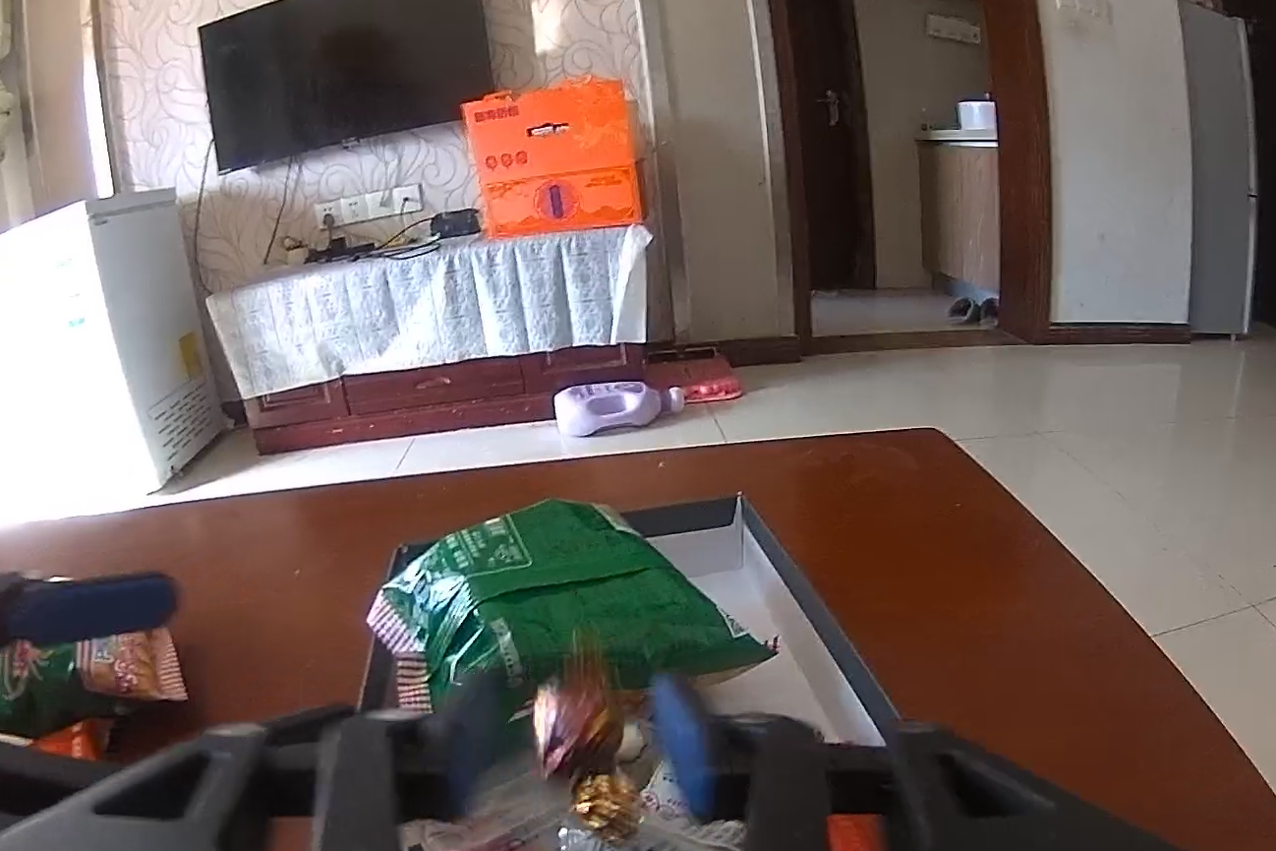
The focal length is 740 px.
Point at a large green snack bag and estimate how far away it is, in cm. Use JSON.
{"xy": [561, 601], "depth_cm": 24.4}
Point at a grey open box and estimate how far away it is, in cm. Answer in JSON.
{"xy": [797, 591], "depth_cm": 28.3}
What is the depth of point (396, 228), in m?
2.152
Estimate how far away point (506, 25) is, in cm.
187.3
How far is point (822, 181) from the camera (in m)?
3.185
